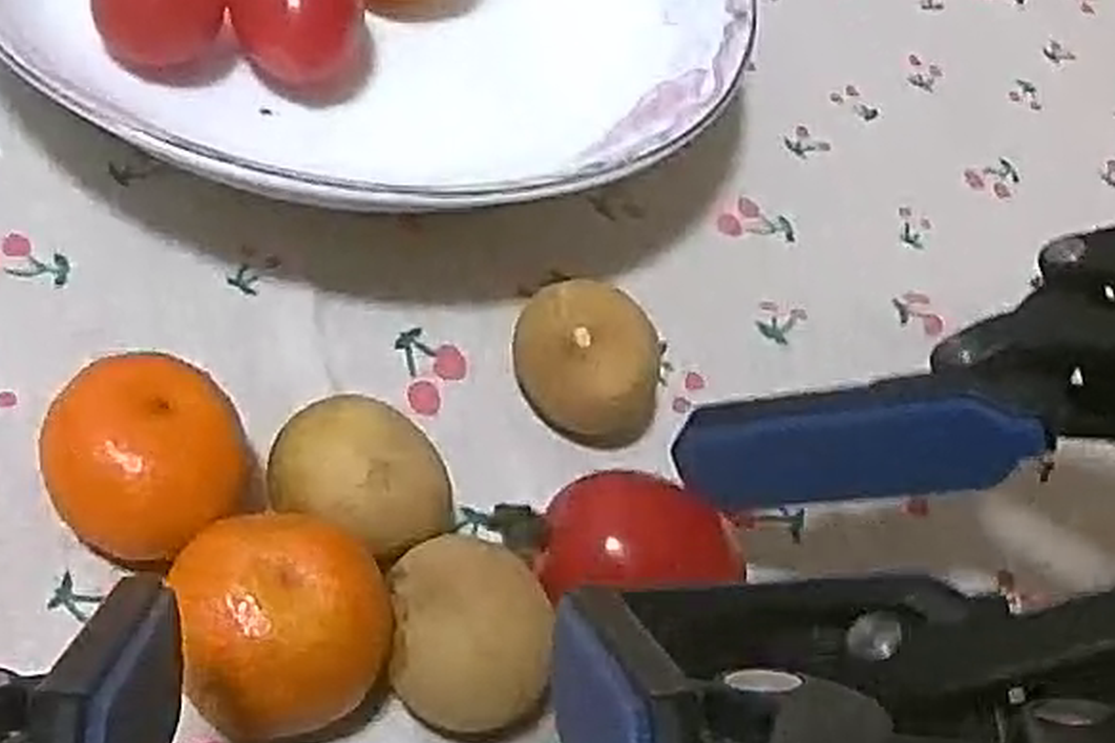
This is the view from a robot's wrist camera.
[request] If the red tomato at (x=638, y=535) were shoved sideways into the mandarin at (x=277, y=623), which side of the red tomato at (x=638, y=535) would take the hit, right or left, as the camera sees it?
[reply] left
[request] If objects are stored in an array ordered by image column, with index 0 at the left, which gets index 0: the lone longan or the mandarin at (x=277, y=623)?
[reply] the mandarin
